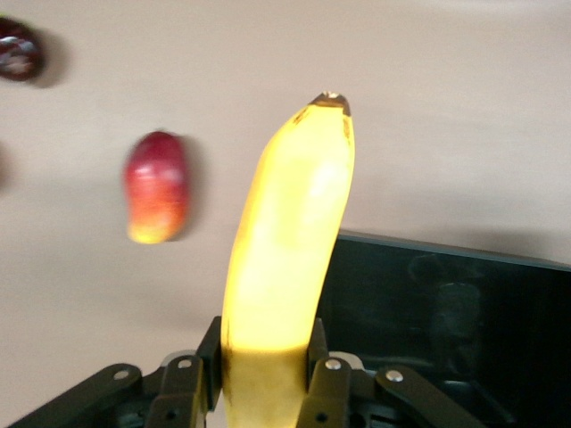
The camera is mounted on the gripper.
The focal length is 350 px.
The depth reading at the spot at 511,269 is 41.7 centimeters.
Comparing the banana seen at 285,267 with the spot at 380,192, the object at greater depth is the spot at 380,192.
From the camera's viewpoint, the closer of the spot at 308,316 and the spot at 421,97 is the spot at 308,316.
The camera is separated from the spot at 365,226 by 41.0 centimeters.
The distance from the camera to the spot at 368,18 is 38.2 centimeters.
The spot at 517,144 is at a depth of 40.1 centimeters.
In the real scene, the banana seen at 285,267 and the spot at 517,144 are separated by 40.0 centimeters, point to point.
